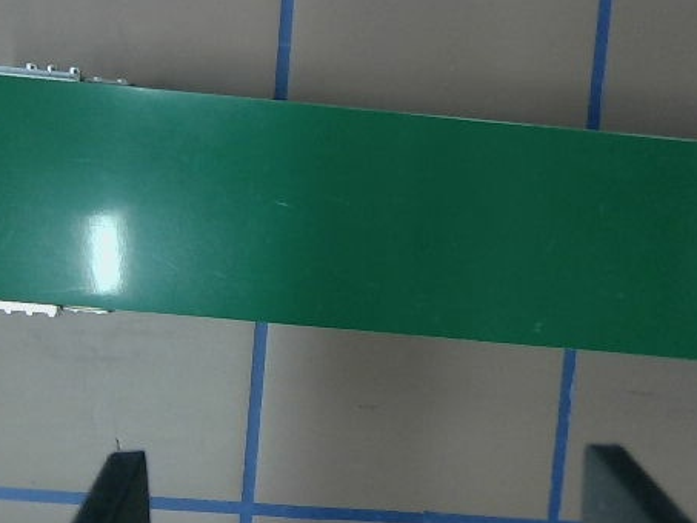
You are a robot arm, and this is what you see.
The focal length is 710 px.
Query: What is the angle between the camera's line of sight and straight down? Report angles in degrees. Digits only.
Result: 10
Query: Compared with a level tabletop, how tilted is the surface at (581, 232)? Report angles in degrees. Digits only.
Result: 1
